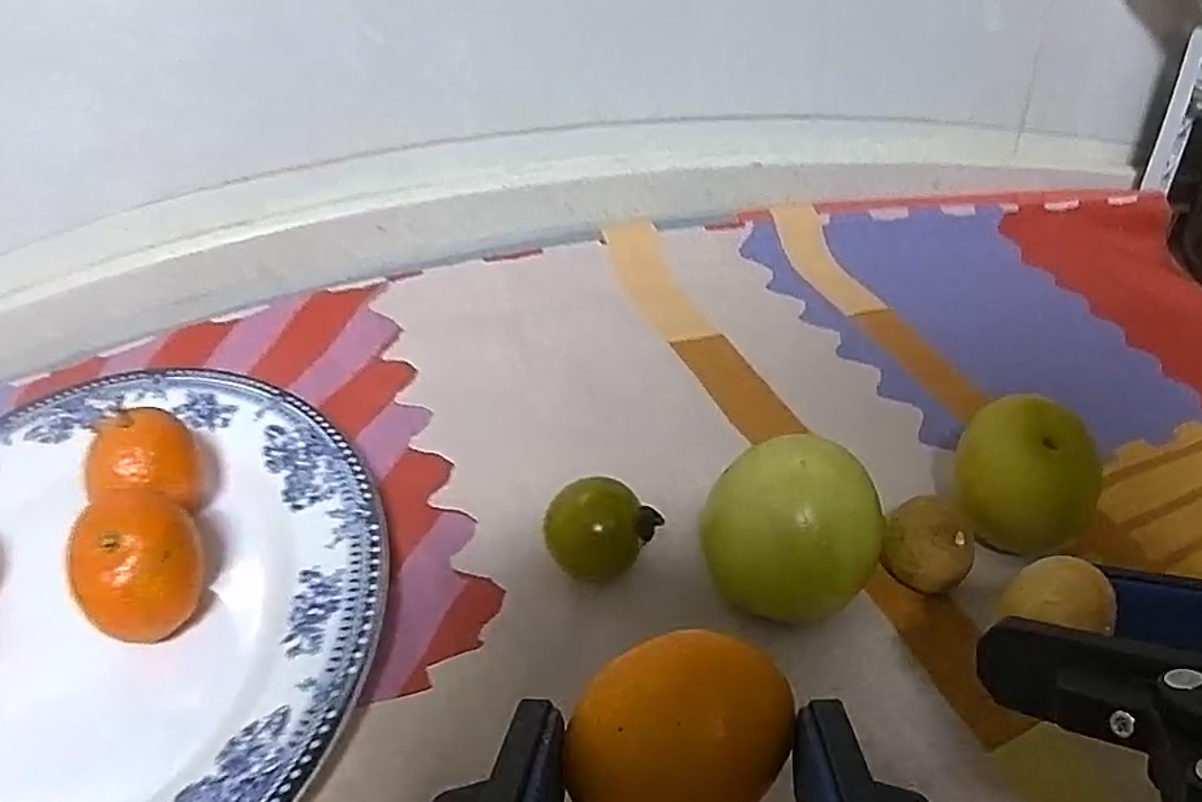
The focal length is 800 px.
[request] Suppose the yellow-green fruit at x=1025, y=472 is moved to where the small dark green fruit at x=595, y=524 now sits. Which way does it go in the image, right or left?
[reply] left
[request] If the photo is rotated 180 degrees, on which side of the yellow-green fruit at x=1025, y=472 does the small dark green fruit at x=595, y=524 appear, left or right?
[reply] right
